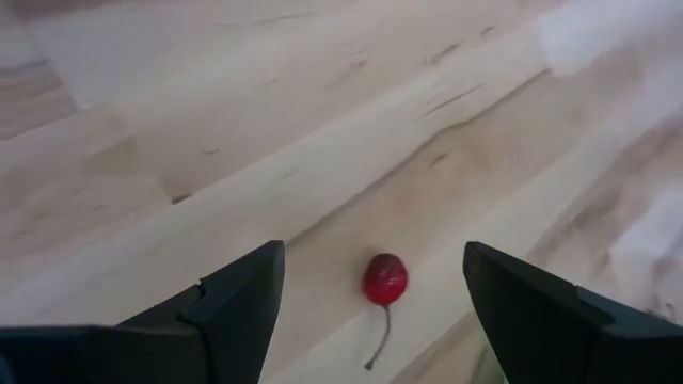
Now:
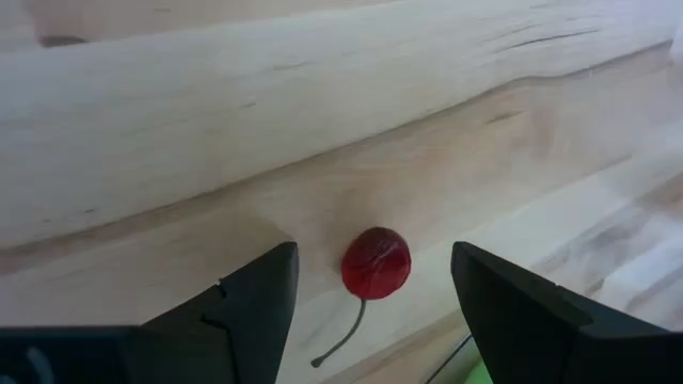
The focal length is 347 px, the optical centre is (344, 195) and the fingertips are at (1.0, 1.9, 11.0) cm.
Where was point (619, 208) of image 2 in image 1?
[586, 189]
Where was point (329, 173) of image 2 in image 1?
[335, 227]
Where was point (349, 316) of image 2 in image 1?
[380, 322]
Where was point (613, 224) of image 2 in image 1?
[586, 203]
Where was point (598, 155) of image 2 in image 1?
[538, 157]
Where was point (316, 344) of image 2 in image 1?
[366, 352]
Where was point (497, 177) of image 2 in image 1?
[458, 196]
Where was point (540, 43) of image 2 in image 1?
[448, 104]
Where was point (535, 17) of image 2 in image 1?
[439, 89]
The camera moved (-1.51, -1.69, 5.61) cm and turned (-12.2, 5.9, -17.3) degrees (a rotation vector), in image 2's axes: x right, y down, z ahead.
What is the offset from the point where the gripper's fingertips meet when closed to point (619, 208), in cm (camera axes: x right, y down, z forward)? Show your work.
In image 1: (586, 189)
Lens distortion: small
Corrected for the turn = (586, 189) rotated by (12.2, -5.9, 17.3) degrees = (540, 181)
Disparity in x = 540 - 619 = -79 px
Pixels from centre = 540 - 344 = 196 px
Depth = (focal length * move right - pixels from centre * move ahead) / disparity = (347 * (-1.51) - 196 * 5.61) / (-79) = (-523.97 - 1099.56) / (-79) = -1623.53 / (-79) = 20.6 cm
Right of the camera: about 16.6 cm
Down from the camera: about 0.8 cm
From the fingertips = (right, down, depth) - fingertips = (16.6, 0.8, 20.6) - (1.0, 1.9, 11.0) = (15.6, -1.1, 9.6) cm
Would closing now pinch that exact spot? no
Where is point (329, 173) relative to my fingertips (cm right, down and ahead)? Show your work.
In image 1: (335, 227)
Lens distortion: small
Corrected for the turn = (335, 227) rotated by (12.2, -5.9, 17.3) degrees = (301, 144)
Disparity in y = 144 - 173 = -29 px
Pixels from centre = 144 - 195 = -51 px
Depth = (focal length * move down - pixels from centre * move ahead) / disparity = (347 * (-1.69) - (-51) * 5.61) / (-29) = (-586.43 - (-286.11)) / (-29) = -300.32 / (-29) = 10.4 cm
Right of the camera = (x - centre x) * depth / focal length = (329 - 344) * 10.4 / 347 = -0.4 cm
Down from the camera = (y - centre y) * depth / focal length = (173 - 195) * 10.4 / 347 = -0.7 cm
From the fingertips = (right, down, depth) - fingertips = (-0.4, -0.7, 10.4) - (1.0, 1.9, 11.0) = (-1.4, -2.6, -0.6) cm
Would closing now pinch that exact spot? no
